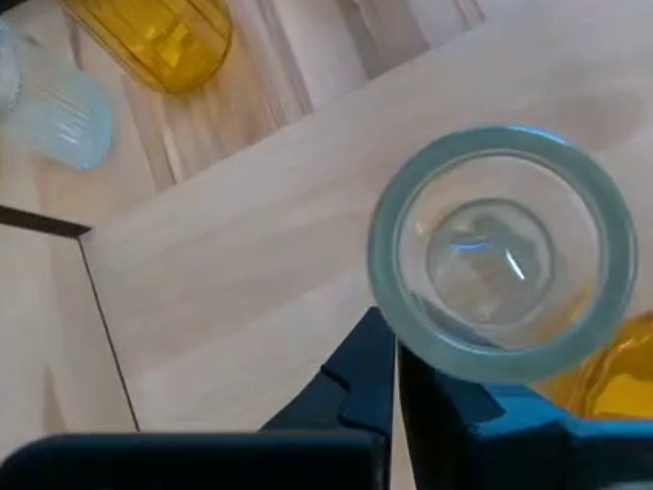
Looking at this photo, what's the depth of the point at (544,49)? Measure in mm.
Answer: 198 millimetres.
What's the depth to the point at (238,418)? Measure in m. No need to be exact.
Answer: The camera is 0.21 metres from the point at (238,418).
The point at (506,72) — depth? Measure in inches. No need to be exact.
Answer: The depth is 8 inches.
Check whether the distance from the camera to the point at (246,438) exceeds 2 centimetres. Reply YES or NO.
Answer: YES
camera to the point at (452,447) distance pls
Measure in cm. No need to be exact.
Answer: The point at (452,447) sits about 6 centimetres away.
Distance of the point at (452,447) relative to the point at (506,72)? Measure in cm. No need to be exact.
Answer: ~18 centimetres
